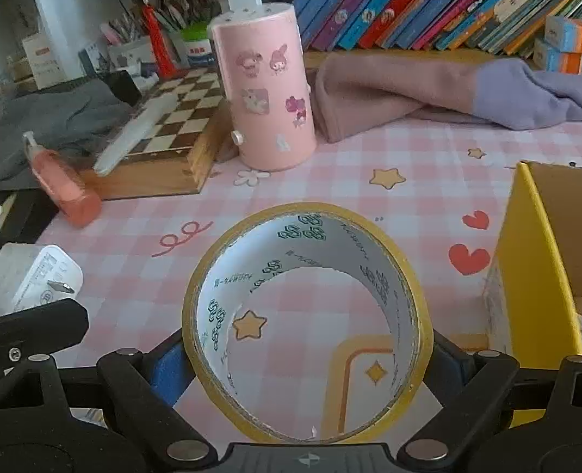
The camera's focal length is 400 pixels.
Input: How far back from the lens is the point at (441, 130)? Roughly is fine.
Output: 44 centimeters.
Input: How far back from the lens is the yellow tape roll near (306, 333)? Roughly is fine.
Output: 28 centimeters.
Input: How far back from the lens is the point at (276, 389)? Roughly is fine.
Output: 25 centimeters.
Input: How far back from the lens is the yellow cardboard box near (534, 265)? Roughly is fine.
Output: 17 centimeters.
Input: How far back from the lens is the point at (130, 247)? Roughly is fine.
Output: 38 centimeters.
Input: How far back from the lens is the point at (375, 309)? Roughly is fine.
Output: 28 centimeters.
